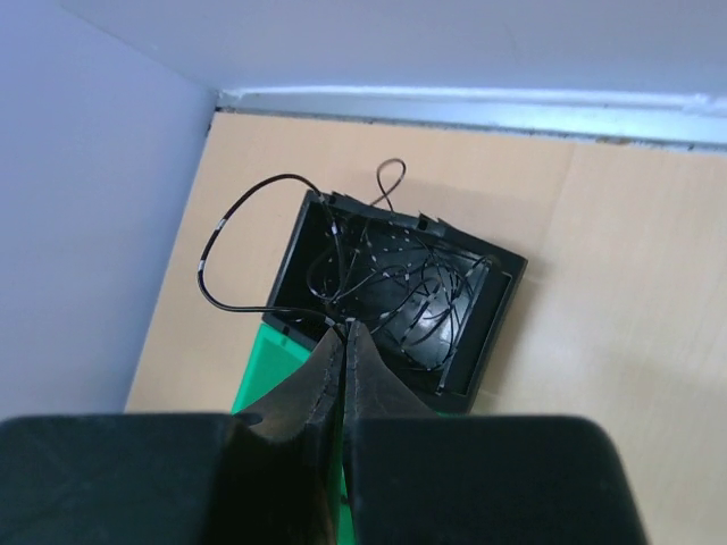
Question: How far away does the spot at x=466, y=355 sit from the point where this was shot? Give it in centimetres.
Answer: 30.1

Question: Nearer to camera: the spot at x=176, y=229, or the spot at x=462, y=480?
Answer: spot at x=462, y=480

Question: 48 centimeters — is the spot at x=487, y=175 closer than that to the camera?
Answer: yes

